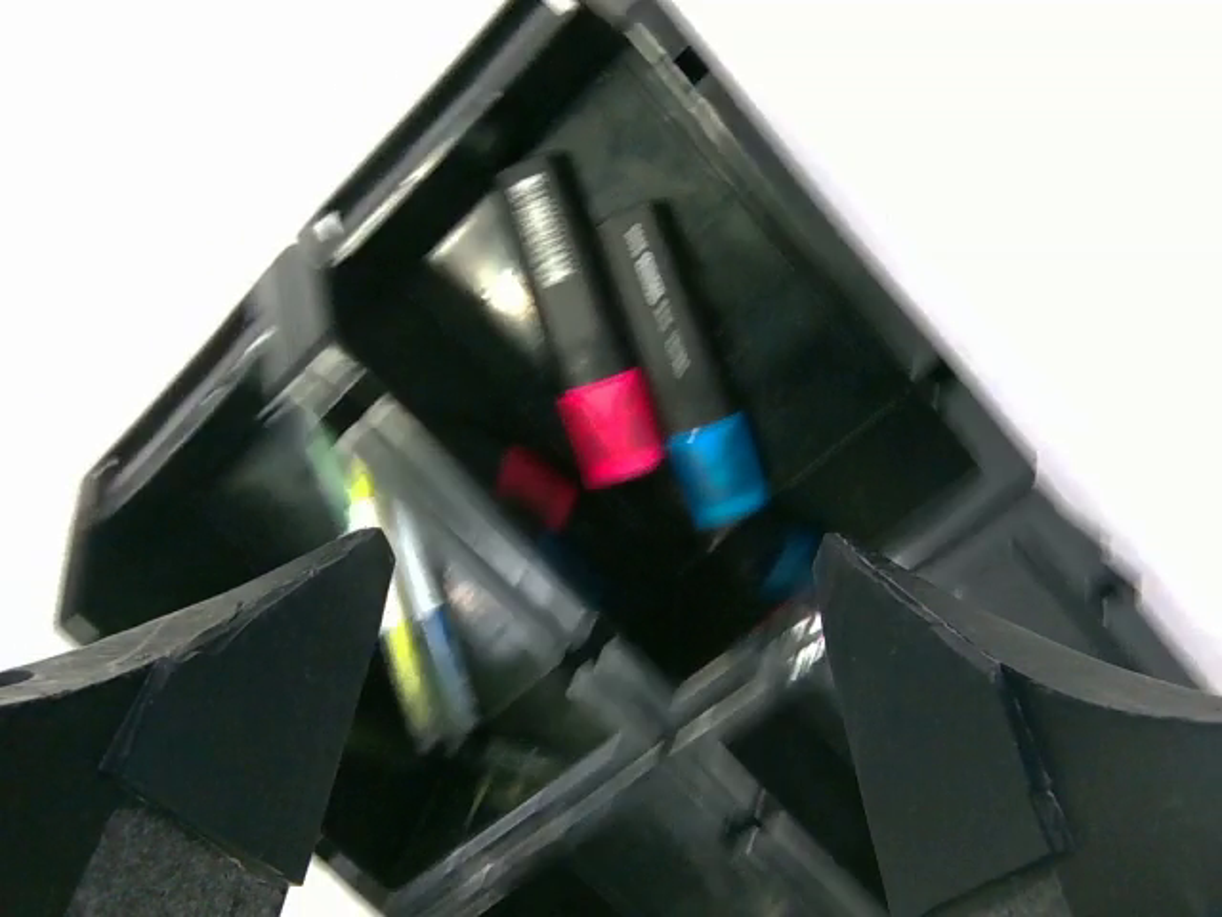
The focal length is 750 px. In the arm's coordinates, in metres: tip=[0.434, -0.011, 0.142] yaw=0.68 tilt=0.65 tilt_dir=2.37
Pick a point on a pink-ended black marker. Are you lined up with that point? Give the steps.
Pink-ended black marker: at (604, 405)
Spot straight below the gripper: (640, 441)
Error right in the picture ≈ -0.013 m
Error up in the picture ≈ 0.011 m
Picture right, in the arm's axes = (cos(yaw), sin(yaw)) = (cos(0.68), sin(0.68)) = (0.778, 0.629)
Picture up, in the arm's axes = (-sin(yaw), cos(yaw)) = (-0.629, 0.778)
Move = error right × picture right + error up × picture up = -0.013 × (0.778, 0.629) + 0.011 × (-0.629, 0.778) = (-0.017, 0.000) m
New position = tip + move = (0.434, -0.011) + (-0.017, 0.000) = (0.417, -0.011) m
Length of the move = √((-0.017)² + 0.000²) = 0.017 m
Lined up (within 0.02 m)? 0.017 < 0.02, so yes
